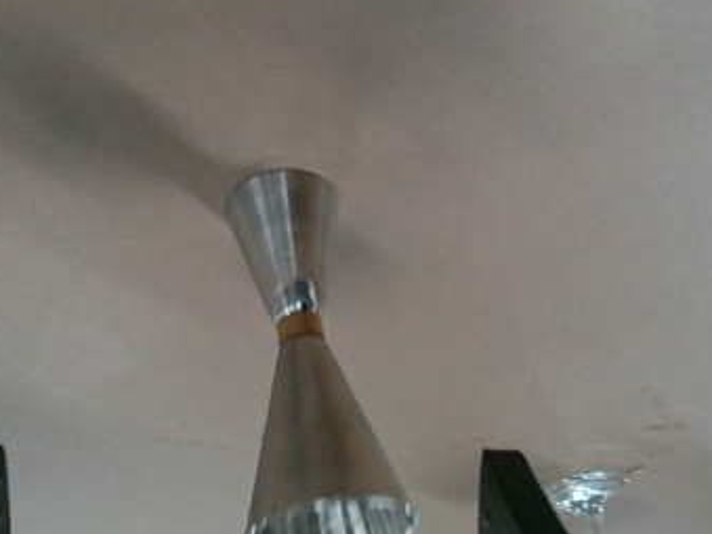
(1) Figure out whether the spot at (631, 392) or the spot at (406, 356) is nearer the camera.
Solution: the spot at (406, 356)
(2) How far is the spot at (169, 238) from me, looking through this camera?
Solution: 29.1 cm
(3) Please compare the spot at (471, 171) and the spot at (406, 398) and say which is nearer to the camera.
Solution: the spot at (471, 171)
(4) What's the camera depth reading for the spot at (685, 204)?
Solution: 33.3 cm
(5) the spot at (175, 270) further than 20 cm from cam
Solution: yes
